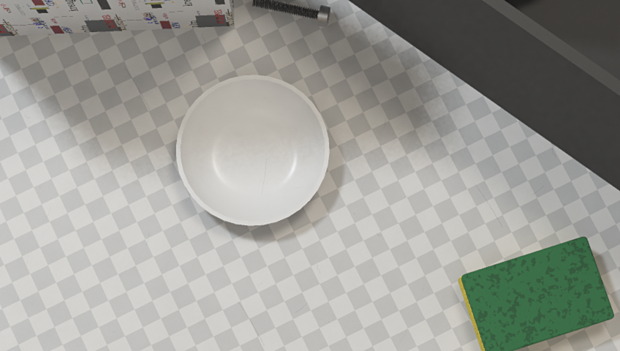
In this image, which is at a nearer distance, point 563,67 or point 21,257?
point 563,67

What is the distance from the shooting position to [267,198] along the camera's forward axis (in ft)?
2.93

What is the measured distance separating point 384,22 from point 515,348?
248mm

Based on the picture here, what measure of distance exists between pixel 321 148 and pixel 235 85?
0.245 ft

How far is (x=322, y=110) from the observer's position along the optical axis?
90.9 centimetres

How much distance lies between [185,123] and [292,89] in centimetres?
7.8

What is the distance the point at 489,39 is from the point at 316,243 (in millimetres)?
196

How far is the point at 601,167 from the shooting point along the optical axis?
880 mm

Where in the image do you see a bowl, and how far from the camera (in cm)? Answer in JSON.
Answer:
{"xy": [252, 150], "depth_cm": 90.0}

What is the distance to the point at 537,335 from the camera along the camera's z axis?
85.8 cm

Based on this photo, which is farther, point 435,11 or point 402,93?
point 402,93

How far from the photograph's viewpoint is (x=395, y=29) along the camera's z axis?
2.983ft

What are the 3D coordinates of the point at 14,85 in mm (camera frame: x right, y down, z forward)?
(-211, -64, 911)

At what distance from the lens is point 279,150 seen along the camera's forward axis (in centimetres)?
90.0

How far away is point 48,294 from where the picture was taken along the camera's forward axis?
88.6cm

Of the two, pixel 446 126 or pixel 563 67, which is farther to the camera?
pixel 446 126

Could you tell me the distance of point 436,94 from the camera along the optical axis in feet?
2.99

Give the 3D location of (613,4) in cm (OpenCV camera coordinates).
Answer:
(21.9, -12.3, 91.9)
